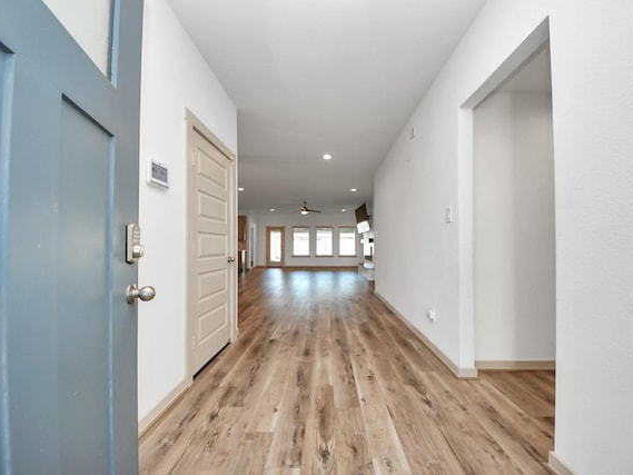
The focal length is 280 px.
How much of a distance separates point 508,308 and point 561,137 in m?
1.66

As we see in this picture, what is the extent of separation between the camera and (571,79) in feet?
3.86

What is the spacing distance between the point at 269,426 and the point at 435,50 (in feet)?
9.71

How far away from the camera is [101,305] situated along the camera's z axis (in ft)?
2.43

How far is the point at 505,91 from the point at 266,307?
430 cm

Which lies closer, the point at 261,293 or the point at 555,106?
the point at 555,106

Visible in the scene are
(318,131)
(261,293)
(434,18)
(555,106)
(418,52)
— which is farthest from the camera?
(261,293)

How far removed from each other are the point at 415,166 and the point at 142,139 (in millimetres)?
2766

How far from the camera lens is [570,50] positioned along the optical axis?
1182mm

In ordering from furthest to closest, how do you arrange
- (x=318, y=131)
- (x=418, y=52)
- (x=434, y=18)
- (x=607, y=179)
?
(x=318, y=131) → (x=418, y=52) → (x=434, y=18) → (x=607, y=179)

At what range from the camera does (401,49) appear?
7.39 feet

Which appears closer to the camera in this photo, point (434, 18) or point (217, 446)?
point (217, 446)

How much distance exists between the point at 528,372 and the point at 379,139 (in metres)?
3.34

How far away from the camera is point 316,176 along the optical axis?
6.37m

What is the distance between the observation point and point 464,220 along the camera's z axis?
221cm

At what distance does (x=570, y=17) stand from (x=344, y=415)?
2.30 metres

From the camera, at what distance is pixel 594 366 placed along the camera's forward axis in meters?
1.08

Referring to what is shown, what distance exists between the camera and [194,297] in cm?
220

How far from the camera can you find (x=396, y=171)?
4.24 meters

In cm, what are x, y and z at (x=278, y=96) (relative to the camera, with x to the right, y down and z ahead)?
(-40, -149, 301)

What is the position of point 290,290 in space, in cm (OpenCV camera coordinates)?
(-59, 125, 662)

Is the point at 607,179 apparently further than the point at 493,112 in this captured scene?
No

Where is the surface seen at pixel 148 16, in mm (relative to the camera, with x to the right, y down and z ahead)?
(-976, -1290, 1680)
